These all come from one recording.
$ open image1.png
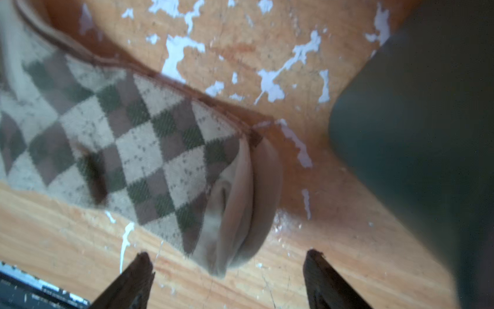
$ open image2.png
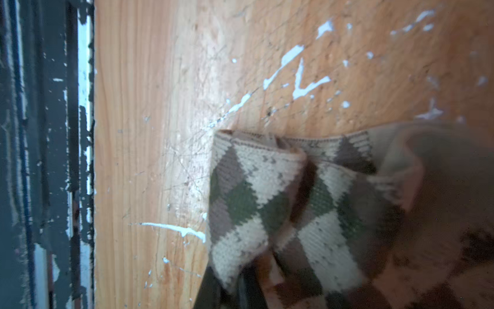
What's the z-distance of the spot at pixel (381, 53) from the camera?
85mm

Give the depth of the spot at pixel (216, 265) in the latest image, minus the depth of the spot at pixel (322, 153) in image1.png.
-39mm

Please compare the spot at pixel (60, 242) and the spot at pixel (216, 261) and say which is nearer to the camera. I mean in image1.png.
the spot at pixel (216, 261)

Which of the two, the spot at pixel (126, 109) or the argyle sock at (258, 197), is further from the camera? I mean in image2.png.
the spot at pixel (126, 109)

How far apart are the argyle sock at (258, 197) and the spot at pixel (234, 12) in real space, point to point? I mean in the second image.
81mm

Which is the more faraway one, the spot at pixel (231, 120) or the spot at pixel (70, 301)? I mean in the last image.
the spot at pixel (70, 301)

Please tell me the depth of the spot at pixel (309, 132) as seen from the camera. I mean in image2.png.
94mm

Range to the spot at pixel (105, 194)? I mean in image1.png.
109mm

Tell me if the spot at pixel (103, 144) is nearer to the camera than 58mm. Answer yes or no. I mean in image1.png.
no

